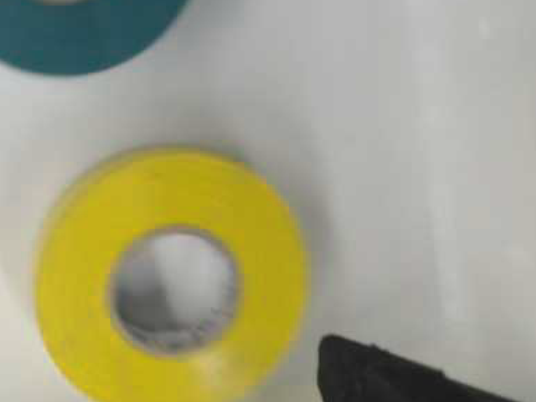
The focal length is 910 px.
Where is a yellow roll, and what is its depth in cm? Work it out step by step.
Location: (141, 193)
Edges: (35, 283), (306, 283)
Apparent size = 306 - 35 = 271 px
Physical size ~ 7.2 cm
Depth = focal length * physical size / apparent size = 910 * 7.2 / 271 = 24.2 cm
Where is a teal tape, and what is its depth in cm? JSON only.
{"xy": [83, 38], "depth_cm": 21.4}
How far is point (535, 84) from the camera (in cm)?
22.6
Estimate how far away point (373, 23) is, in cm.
24.4
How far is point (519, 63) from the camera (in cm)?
22.7
